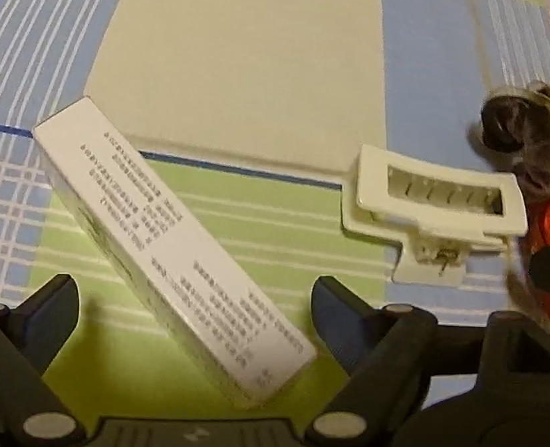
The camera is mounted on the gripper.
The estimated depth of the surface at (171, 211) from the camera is 0.162m.
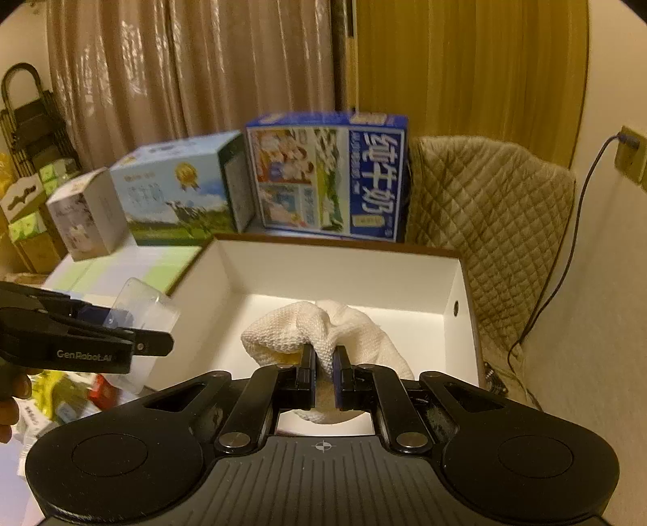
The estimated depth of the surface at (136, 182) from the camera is 0.506m.
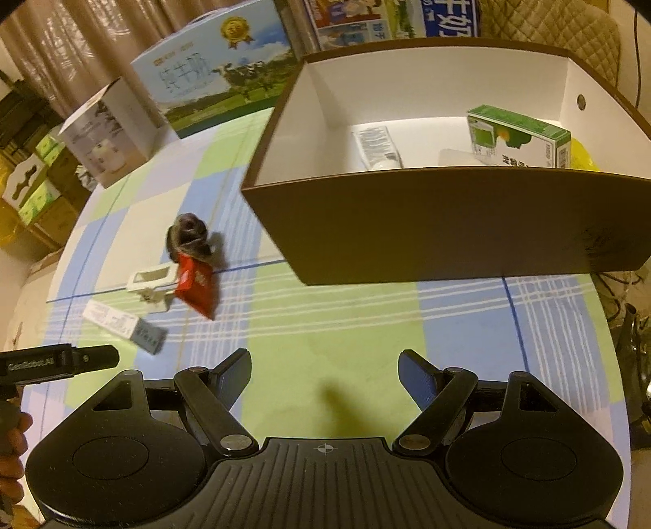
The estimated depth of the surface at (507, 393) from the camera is 0.069m.
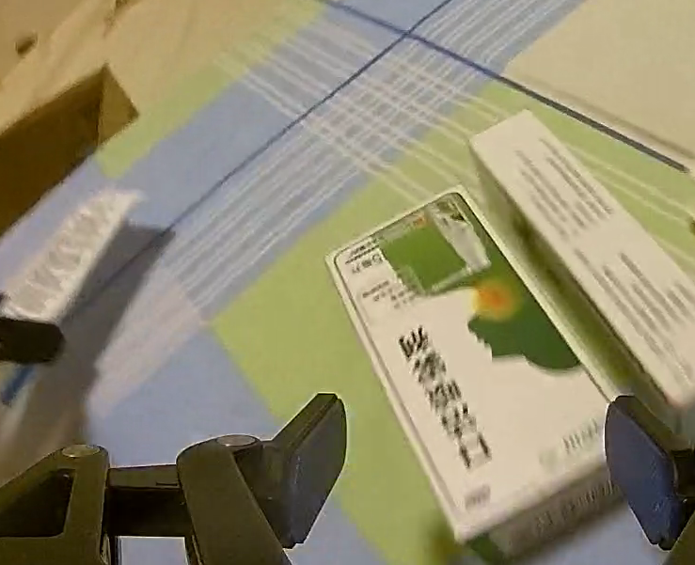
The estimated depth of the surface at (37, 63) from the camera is 1.427m.
